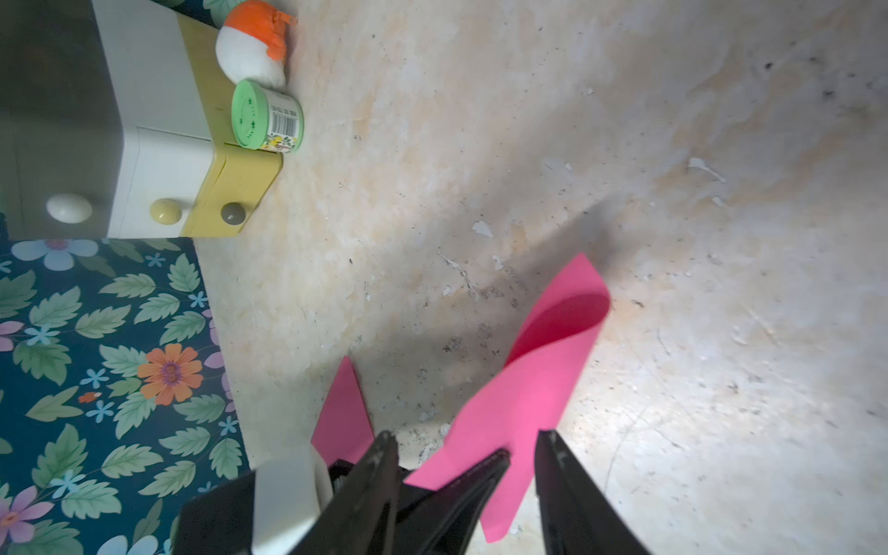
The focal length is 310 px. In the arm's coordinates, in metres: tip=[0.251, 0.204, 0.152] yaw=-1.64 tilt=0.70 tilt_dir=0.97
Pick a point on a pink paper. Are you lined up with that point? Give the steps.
Pink paper: pixel (353, 432)
Spot straight below the gripper: (587, 327)
Gap right in the picture ≈ -0.251 m
Gap up in the picture ≈ -0.165 m
Picture right, in the arm's axes = (cos(yaw), sin(yaw)) = (cos(-1.64), sin(-1.64)) = (-0.069, -0.998)
Picture up, in the arm's axes = (-sin(yaw), cos(yaw)) = (0.998, -0.069)
Move = gap right × picture right + gap up × picture up = -0.251 × (-0.069, -0.998) + (-0.165) × (0.998, -0.069) = (-0.147, 0.262) m
Goal = tip + move = (0.251, 0.204) + (-0.147, 0.262) = (0.104, 0.466) m
Length of the move = √((-0.147)² + 0.262²) = 0.300 m
Lined up (within 0.02 m)? 0.300 ≥ 0.02, so no
